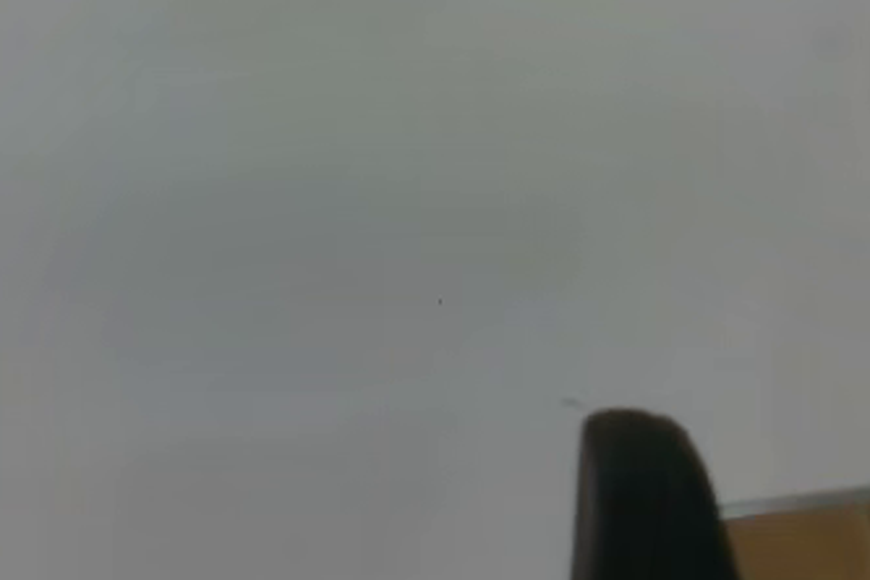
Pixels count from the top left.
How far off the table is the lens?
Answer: The camera is at 45.3 cm.
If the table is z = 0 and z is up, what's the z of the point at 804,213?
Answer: Its height is 0.0 cm.
